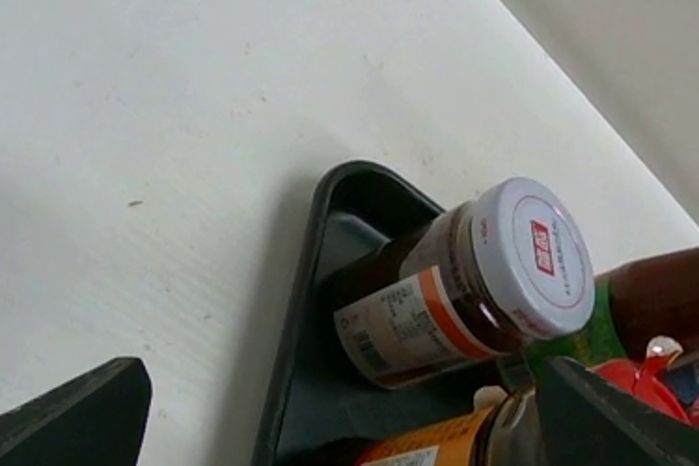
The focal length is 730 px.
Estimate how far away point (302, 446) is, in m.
0.283
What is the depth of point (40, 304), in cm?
23.1
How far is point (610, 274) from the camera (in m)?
0.332
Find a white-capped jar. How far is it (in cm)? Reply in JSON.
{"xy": [491, 282], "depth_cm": 25.2}
